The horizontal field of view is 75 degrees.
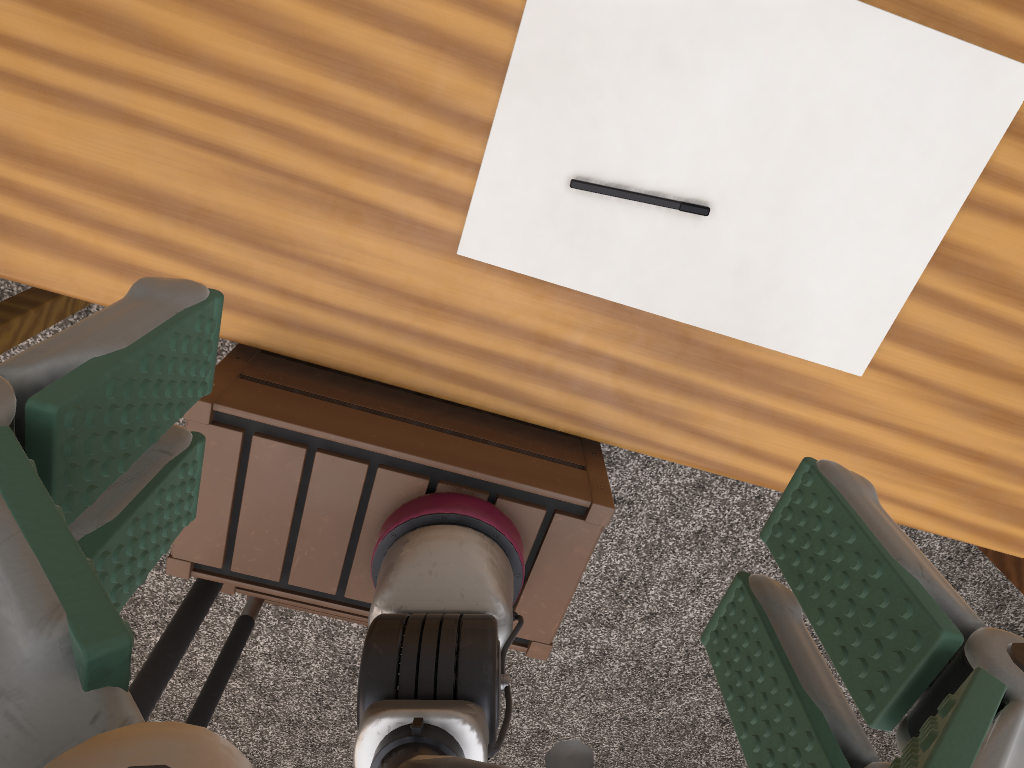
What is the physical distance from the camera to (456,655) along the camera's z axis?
1.978 ft

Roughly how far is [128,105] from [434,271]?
1.177ft

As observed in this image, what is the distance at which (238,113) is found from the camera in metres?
0.701

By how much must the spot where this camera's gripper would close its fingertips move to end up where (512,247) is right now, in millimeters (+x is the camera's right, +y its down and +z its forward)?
(5, -176, 623)

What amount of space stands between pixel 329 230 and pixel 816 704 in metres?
0.726

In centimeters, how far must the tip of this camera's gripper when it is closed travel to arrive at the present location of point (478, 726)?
48.8

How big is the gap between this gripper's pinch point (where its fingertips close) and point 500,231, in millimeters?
645

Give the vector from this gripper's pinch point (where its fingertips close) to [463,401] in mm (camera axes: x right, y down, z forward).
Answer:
(-58, 2, 712)

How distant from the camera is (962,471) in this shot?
0.888m

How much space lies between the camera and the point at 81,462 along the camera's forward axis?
0.085m

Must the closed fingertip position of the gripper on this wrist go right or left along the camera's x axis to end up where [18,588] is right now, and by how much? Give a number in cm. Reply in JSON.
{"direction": "left", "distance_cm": 3.6}

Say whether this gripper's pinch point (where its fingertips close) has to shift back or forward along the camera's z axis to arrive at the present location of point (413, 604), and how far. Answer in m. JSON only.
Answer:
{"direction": "forward", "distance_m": 0.546}

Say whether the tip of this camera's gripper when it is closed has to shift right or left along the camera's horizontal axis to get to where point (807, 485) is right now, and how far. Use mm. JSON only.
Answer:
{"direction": "right", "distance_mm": 60}

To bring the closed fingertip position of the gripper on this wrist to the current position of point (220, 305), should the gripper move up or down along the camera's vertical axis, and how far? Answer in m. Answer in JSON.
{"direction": "up", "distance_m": 0.034}

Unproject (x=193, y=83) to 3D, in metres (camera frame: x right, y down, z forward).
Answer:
(-0.329, -0.310, 0.689)

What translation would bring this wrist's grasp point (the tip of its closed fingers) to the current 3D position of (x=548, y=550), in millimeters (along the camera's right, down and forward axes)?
(48, 182, 678)

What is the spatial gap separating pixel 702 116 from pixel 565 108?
14.4cm

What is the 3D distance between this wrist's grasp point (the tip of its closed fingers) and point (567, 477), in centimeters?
69.3

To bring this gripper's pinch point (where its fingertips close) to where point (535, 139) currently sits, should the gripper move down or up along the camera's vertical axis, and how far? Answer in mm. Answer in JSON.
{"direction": "up", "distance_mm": 280}

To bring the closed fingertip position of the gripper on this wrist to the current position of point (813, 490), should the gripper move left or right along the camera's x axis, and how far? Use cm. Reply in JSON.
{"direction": "right", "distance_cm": 6.1}
